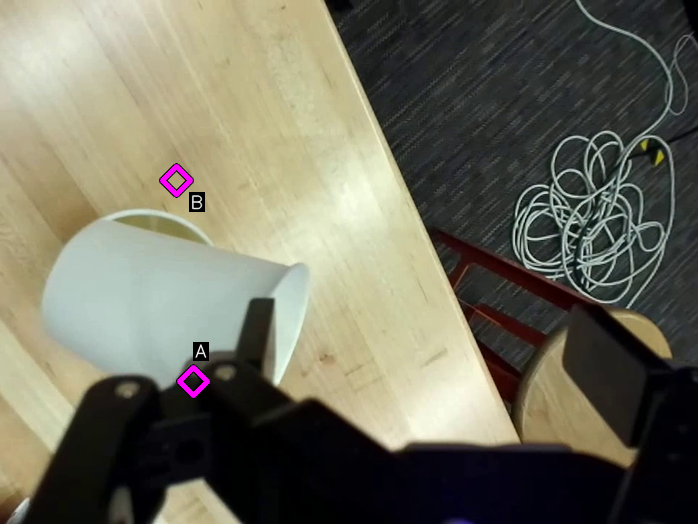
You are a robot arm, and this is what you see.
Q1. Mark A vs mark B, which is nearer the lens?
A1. mark A

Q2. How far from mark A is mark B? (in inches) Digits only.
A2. 9

